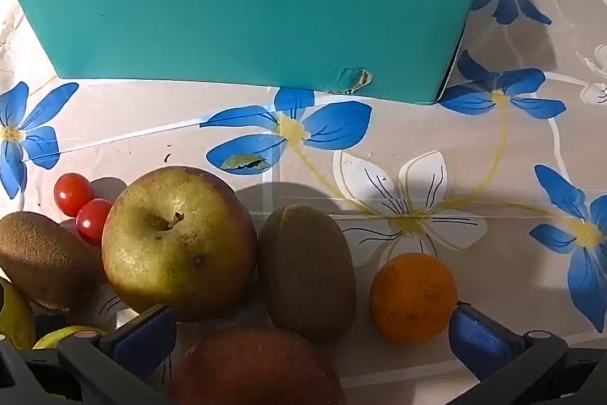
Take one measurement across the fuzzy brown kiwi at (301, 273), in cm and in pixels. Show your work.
Actual span ~ 4.3 cm
Opposite edges: (258, 278), (353, 269)
Span in the image = sqrt((353 - 258)**2 + (278 - 269)**2) = 95 px
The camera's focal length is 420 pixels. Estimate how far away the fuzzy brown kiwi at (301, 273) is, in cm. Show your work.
Distance = focal length * actual span / span in the image = 420 * 4.3 / 95 = 19.0 cm
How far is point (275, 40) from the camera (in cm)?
23.0
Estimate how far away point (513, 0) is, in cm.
33.0
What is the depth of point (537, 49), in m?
0.30
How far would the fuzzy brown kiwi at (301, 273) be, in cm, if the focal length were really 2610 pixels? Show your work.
Distance = focal length * actual span / span in the image = 2610 * 4.3 / 95 = 118.1 cm
